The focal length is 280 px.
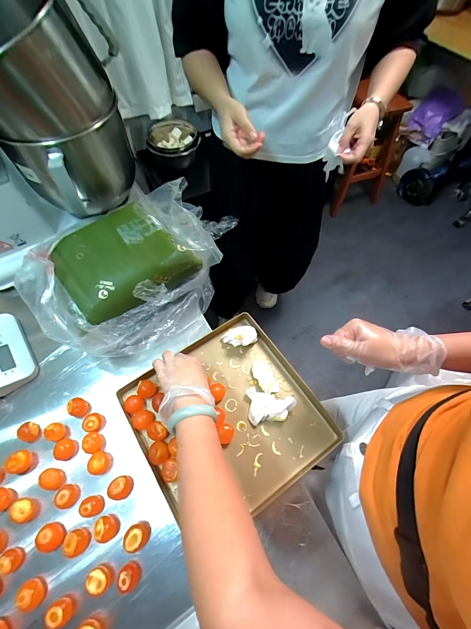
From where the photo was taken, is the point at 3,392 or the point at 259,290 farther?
the point at 259,290

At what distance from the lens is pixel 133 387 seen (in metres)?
0.510

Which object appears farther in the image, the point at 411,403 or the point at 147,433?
the point at 147,433

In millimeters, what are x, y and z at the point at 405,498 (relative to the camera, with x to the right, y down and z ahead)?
(181, 196, 302)

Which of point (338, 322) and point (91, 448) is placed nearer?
point (91, 448)

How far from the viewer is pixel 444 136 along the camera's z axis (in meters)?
2.057

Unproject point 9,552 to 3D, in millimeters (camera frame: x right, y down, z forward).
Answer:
(-316, 334, 397)

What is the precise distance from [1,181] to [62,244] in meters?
0.158

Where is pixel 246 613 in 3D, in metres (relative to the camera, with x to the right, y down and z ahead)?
(0.008, 0.200, 0.190)

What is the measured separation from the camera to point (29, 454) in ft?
1.492

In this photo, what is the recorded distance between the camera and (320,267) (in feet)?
5.756

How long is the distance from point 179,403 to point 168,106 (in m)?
1.696

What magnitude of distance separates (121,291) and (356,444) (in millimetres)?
427

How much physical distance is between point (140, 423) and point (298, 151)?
0.701 meters

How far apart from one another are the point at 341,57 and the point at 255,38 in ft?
0.568

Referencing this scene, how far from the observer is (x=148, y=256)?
0.501m

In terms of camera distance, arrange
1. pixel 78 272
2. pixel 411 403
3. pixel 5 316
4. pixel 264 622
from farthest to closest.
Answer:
pixel 5 316
pixel 78 272
pixel 411 403
pixel 264 622

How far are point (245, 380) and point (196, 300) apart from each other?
185mm

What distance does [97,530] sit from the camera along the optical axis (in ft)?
1.328

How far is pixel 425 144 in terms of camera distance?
2035 millimetres

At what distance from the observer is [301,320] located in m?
1.555

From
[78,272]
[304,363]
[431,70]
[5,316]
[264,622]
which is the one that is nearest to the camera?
[264,622]

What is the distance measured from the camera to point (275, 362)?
0.539m
